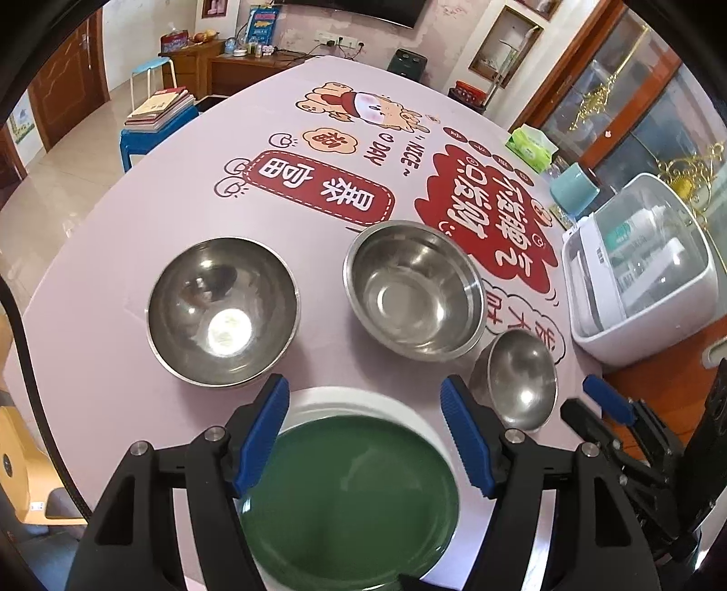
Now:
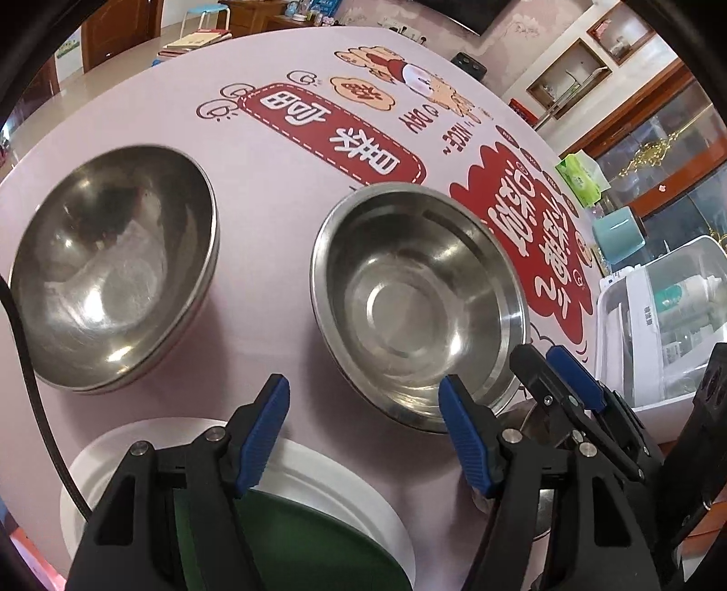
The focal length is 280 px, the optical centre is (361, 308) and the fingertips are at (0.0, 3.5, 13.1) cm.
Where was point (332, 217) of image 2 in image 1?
[348, 258]
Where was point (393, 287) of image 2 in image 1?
[392, 288]
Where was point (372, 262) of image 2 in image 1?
[374, 276]
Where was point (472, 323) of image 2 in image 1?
[448, 297]
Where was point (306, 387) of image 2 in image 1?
[354, 359]
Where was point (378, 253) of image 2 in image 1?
[376, 269]
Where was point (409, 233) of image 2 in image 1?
[394, 250]
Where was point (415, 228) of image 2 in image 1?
[396, 247]
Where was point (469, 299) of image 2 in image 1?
[441, 282]
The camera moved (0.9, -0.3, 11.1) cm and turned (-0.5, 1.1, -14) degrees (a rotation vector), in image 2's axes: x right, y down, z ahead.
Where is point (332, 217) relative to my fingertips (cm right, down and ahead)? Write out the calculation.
Same point in image 1: (348, 258)
Lens distortion: small
With the camera's turn undone = (348, 258) rotated by (0.5, -1.1, 14) degrees = (355, 253)
Shift in y = 253 - 217 = 36 px
Pixels from centre = 253 - 308 = -55 px
Depth = (focal length × move down - pixels from centre × move ahead) / shift = (280 × (-0.3) - (-55) × 11.1) / 36 = (-84 - (-610.5)) / 36 = 526.5 / 36 = 14.6 cm
Right of the camera ≈ -1.6 cm
Down from the camera ≈ -5.0 cm
From the fingertips = (right, down, depth) - fingertips = (-1.6, -5.0, 14.6) - (0.0, 3.5, 13.1) = (-1.6, -8.5, 1.5) cm
If I closed now, would that point be between the fingertips? no
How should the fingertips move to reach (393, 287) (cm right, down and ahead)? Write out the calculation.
Same point in image 1: (392, 288)
Lens distortion: small
With the camera's turn undone = (392, 288) rotated by (0.5, -1.1, 14) degrees = (391, 293)
Shift in y = 293 - 287 = 6 px, too small to triangulate
Estimated depth ≈ 18.7 cm
Right of the camera = (x - centre x) × depth / focal length = (393 - 361) × 18.7 / 280 = 2.1 cm
Down from the camera = (y - centre y) × depth / focal length = (287 - 308) × 18.7 / 280 = -1.4 cm
From the fingertips = (right, down, depth) - fingertips = (2.1, -1.4, 18.7) - (0.0, 3.5, 13.1) = (2.1, -4.9, 5.6) cm
If I closed now, would that point be between the fingertips? no
